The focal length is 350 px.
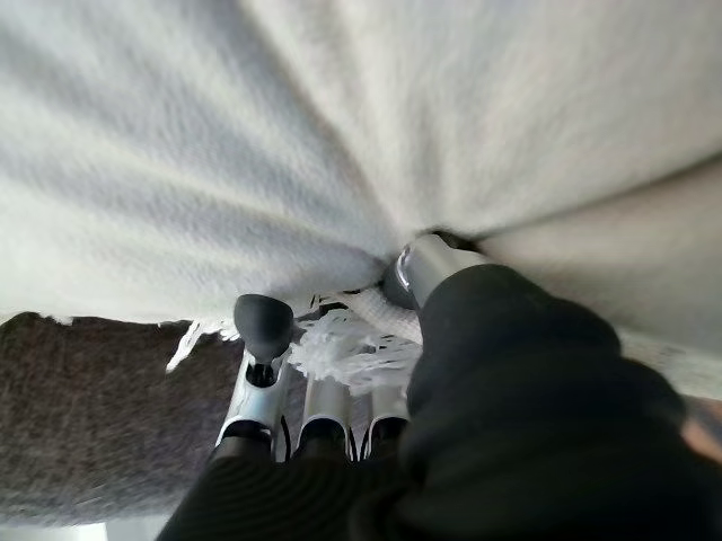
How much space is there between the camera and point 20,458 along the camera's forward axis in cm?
26.8

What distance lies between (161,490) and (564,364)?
0.426m

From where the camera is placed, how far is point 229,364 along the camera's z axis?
435 mm

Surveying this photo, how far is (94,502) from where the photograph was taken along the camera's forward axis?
31.0 centimetres

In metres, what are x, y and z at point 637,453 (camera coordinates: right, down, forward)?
(0.034, 0.022, 0.044)

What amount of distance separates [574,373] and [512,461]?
0.015m

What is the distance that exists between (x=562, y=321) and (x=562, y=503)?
0.027 m

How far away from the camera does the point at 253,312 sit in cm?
10.2

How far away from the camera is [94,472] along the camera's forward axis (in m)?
0.311

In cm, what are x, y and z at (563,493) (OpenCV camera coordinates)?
(2.4, 2.6, 4.2)

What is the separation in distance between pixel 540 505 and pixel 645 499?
12 millimetres

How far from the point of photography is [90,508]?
1.009 ft

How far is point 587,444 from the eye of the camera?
45 millimetres

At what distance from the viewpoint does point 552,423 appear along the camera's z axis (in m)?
0.047

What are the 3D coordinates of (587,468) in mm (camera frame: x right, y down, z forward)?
(28, 23, 43)

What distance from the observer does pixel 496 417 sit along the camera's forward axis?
50 mm
